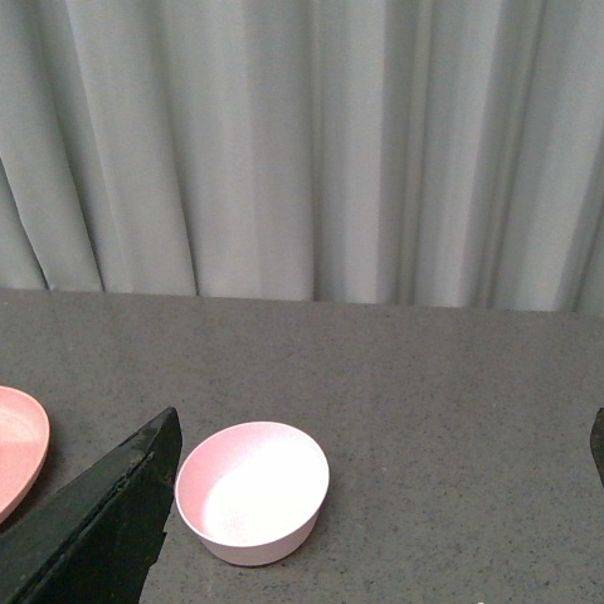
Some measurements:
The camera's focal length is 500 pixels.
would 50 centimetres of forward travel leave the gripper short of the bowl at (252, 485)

No

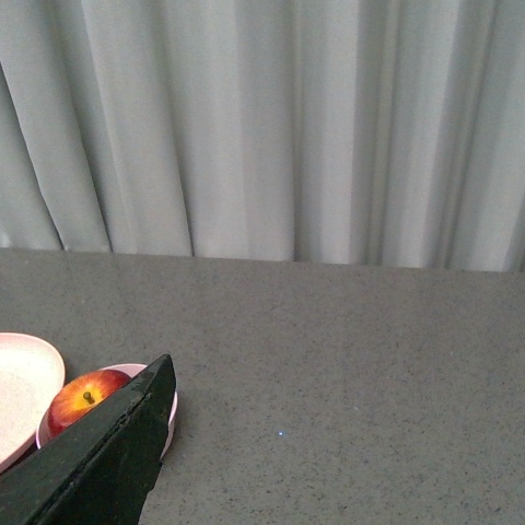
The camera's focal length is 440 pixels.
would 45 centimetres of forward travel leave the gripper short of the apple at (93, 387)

No

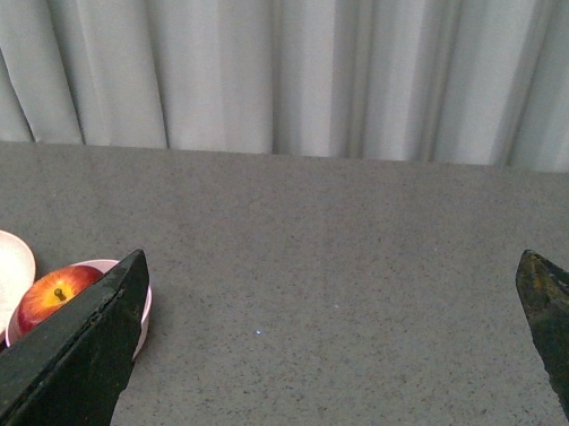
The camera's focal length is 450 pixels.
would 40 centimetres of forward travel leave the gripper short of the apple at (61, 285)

No

